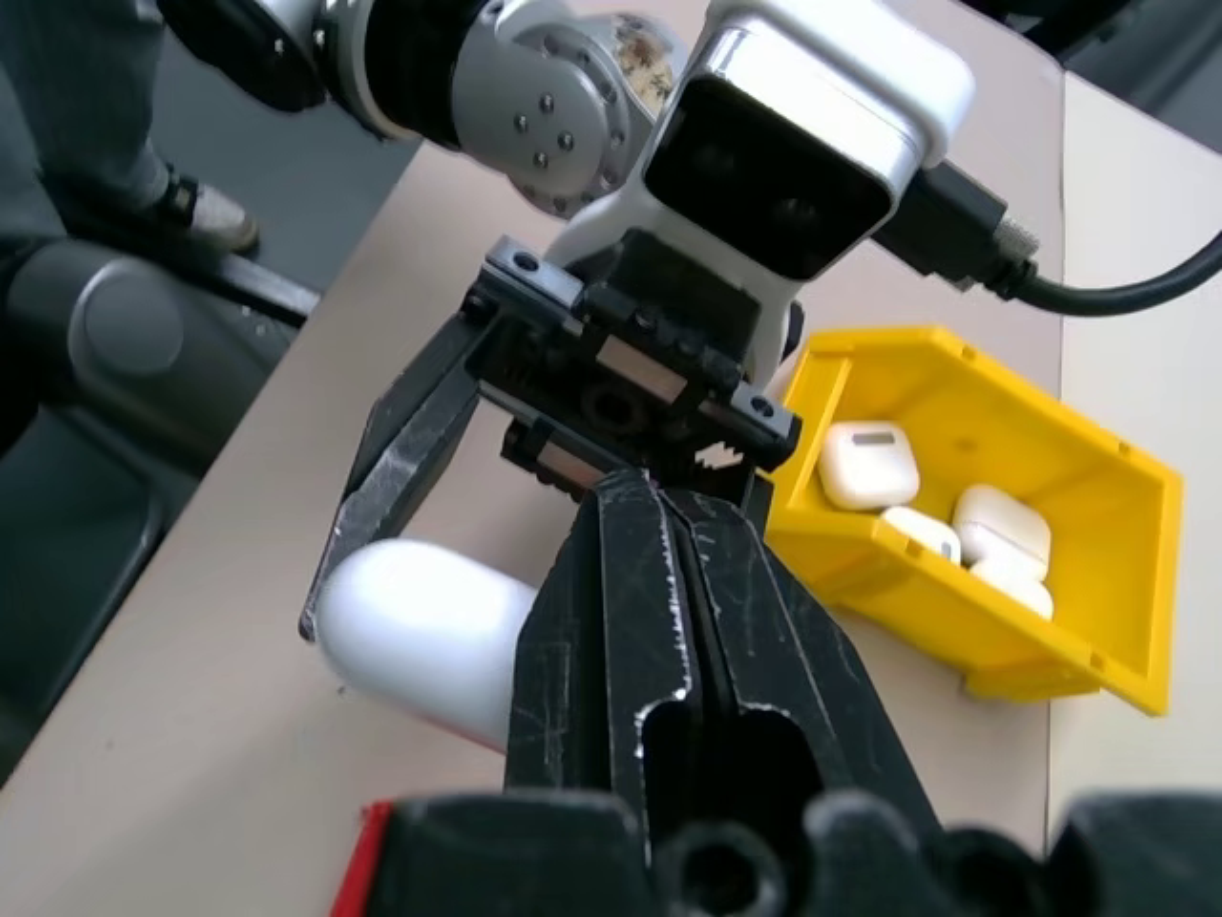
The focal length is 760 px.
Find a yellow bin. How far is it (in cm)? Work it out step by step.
Position in the image: (978, 421)
Endpoints: (915, 644), (1060, 404)
Apparent span = √((1060 - 915)² + (644 - 404)²) = 280 px
Physical span ≈ 12.8 cm
Distance from the camera = focal length × physical span / apparent span = 760 × 12.8 / 280 = 34.7 cm
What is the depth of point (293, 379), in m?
0.33
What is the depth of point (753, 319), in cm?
15.4
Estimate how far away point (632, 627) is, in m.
0.06
